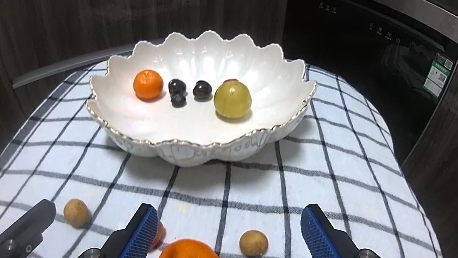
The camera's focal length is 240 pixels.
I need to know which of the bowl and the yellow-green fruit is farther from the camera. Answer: The yellow-green fruit.
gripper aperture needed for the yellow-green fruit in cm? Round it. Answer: Approximately 5 cm.
